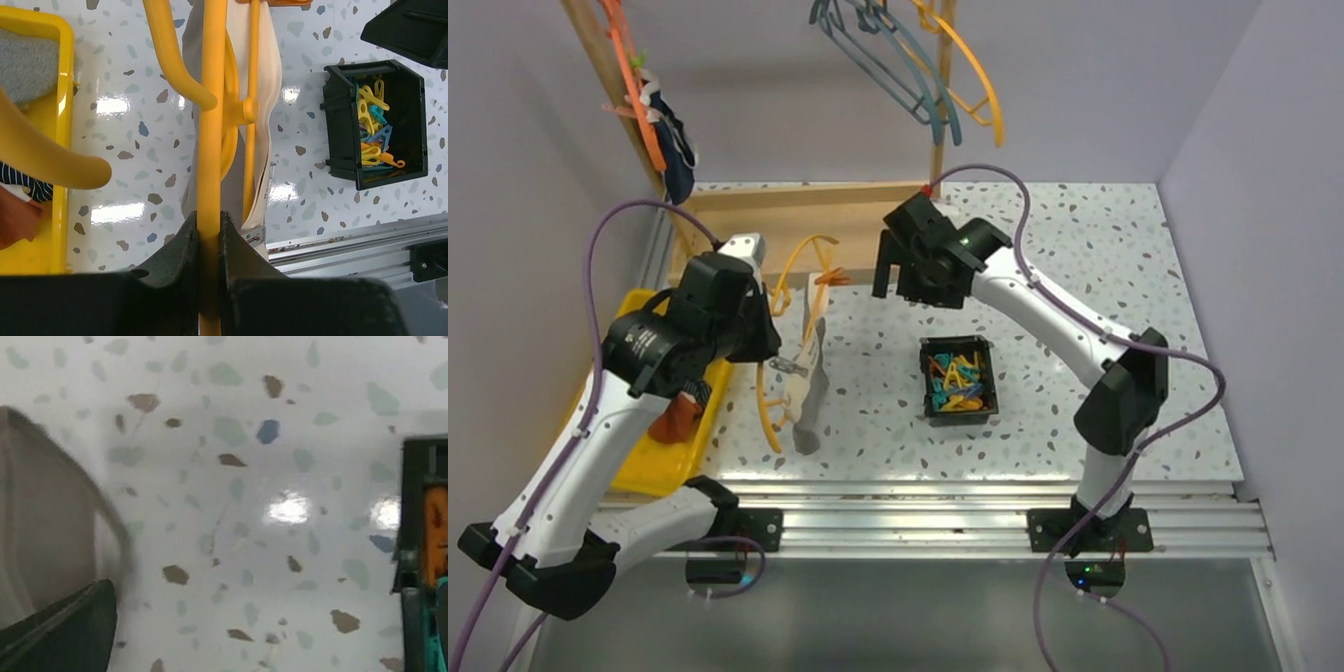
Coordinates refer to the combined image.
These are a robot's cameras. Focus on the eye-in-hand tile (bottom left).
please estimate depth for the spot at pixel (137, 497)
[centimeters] 37.2
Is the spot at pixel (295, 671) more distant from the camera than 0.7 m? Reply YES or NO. NO
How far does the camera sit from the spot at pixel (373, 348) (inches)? 11.7
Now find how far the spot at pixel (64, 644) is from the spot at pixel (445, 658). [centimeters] 9.2
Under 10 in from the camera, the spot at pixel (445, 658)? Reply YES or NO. YES
